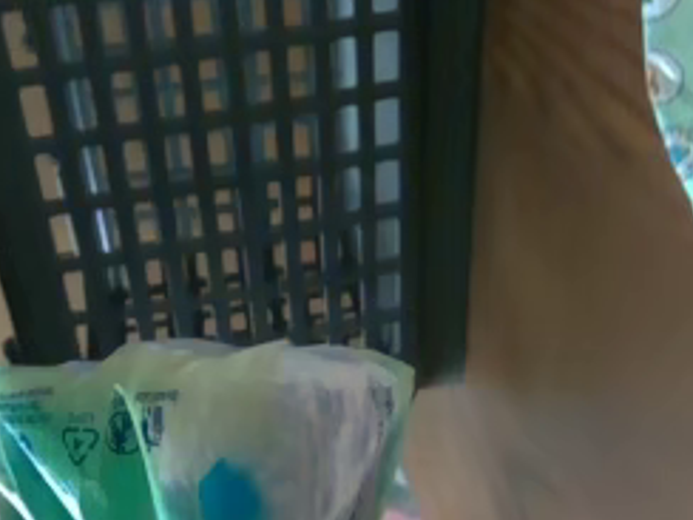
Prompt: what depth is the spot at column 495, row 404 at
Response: 22.1 inches

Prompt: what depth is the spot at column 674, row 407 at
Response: 13.1 inches

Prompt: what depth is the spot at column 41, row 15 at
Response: 17.0 inches

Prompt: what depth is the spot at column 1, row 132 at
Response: 17.5 inches

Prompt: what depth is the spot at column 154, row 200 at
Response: 19.3 inches

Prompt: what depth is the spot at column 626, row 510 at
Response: 15.1 inches

